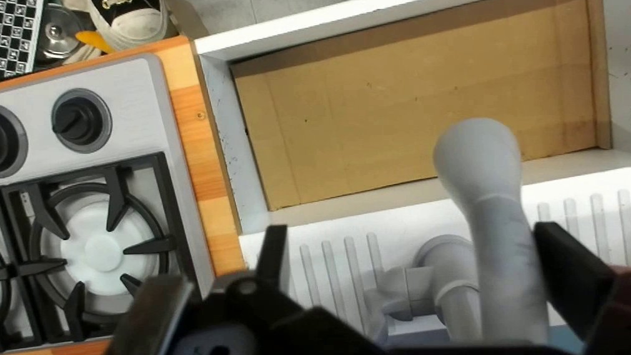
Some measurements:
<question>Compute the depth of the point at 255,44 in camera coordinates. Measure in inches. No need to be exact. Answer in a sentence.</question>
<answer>Looking through the camera, the point at 255,44 is about 15 inches away.</answer>
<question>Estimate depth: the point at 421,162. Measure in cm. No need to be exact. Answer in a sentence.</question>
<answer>From the lens, the point at 421,162 is about 44 centimeters away.</answer>
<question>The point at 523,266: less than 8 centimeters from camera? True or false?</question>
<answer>False</answer>
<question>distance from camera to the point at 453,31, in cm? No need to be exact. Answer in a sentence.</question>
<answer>Along the camera's viewing axis, the point at 453,31 is 41 centimeters out.</answer>
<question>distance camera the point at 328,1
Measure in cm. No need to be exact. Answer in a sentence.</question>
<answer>Seen from the camera, the point at 328,1 lies at a depth of 96 centimeters.</answer>
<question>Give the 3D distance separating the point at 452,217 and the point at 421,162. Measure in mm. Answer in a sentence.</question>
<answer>The point at 421,162 lies at a distance from the point at 452,217 of about 110 millimeters.</answer>
